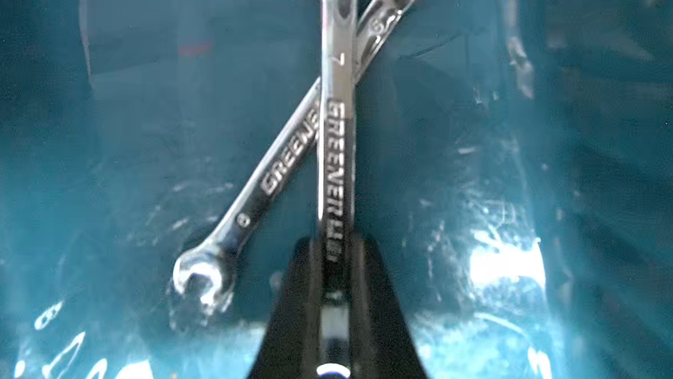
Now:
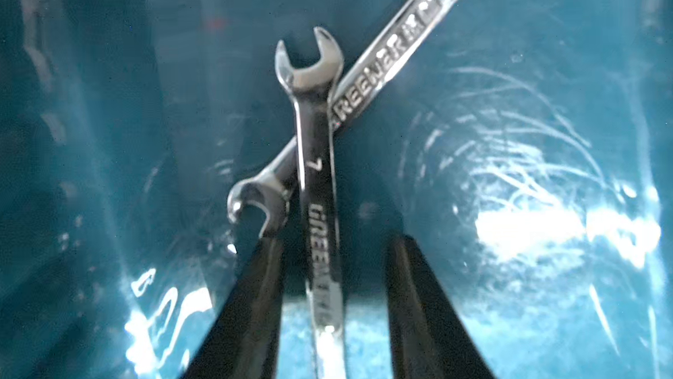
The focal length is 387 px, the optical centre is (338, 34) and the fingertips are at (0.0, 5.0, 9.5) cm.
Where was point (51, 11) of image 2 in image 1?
out of view
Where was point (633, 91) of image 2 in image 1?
[518, 158]
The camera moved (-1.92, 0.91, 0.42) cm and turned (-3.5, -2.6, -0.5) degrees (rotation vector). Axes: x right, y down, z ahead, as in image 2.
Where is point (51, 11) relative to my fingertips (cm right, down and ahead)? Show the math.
In image 1: out of view, so can't triangulate
Depth ≈ 8.9 cm
Right of the camera = (x - centre x) × depth / focal length = (51 - 338) × 8.9 / 387 = -6.6 cm
Down from the camera = (y - centre y) × depth / focal length = (11 - 34) × 8.9 / 387 = -0.5 cm
Offset = (right, down, depth) - fingertips = (-6.6, -0.5, 8.9) - (0.0, 5.0, 9.5) = (-6.6, -5.5, -0.6) cm
Between the fingers? no
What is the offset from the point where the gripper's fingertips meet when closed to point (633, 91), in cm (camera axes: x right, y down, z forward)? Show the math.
In image 1: (518, 158)
Lens distortion: small
With the camera's turn undone = (518, 158) rotated by (3.5, 2.6, 0.5) degrees = (535, 136)
Parallax in x = 535 - 633 = -98 px
Pixels from centre = 535 - 338 = 197 px
Depth = (focal length × move right - pixels from centre × move ahead) / parallax = (387 × (-1.92) - 197 × 0.42) / (-98) = (-743.04 - 82.74) / (-98) = -825.78 / (-98) = 8.4 cm
Right of the camera = (x - centre x) × depth / focal length = (633 - 338) × 8.4 / 387 = 6.4 cm
Down from the camera = (y - centre y) × depth / focal length = (91 - 34) × 8.4 / 387 = 1.2 cm
Offset = (right, down, depth) - fingertips = (6.4, 1.2, 8.4) - (0.0, 5.0, 9.5) = (6.4, -3.8, -1.1) cm
Between the fingers? no
